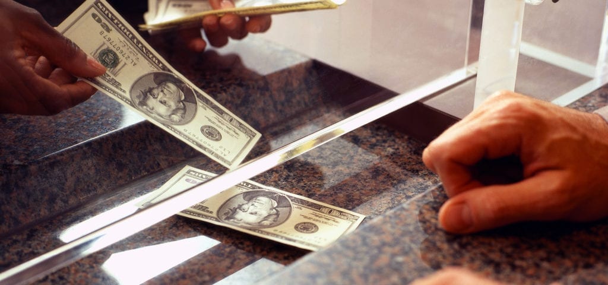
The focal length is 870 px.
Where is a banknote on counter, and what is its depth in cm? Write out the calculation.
Location: (263, 211)
Endpoints: (150, 193), (352, 230)
Size in pixels = √((352 - 150)² + (230 - 193)²) = 205 px
Actual size ≈ 14.6 cm
Distance from the camera = focal length × actual size / size in pixels = 870 × 14.6 / 205 = 62.0 cm
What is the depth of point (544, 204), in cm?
51.0
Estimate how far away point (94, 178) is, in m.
0.631
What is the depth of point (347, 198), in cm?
64.7
